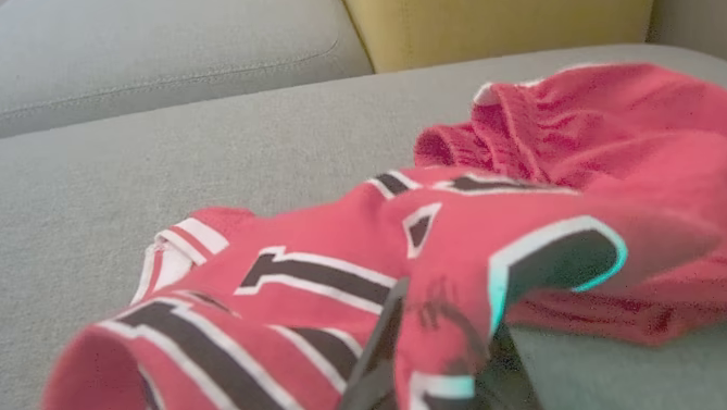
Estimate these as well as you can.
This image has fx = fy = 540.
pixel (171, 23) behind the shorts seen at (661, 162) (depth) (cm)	46.4
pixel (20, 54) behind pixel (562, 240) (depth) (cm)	58.3
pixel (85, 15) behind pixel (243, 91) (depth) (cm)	11.0
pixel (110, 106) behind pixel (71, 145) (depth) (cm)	21.2
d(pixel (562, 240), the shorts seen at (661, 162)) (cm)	16.2
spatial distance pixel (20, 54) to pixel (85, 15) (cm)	10.2
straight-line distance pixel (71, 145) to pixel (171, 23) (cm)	32.9
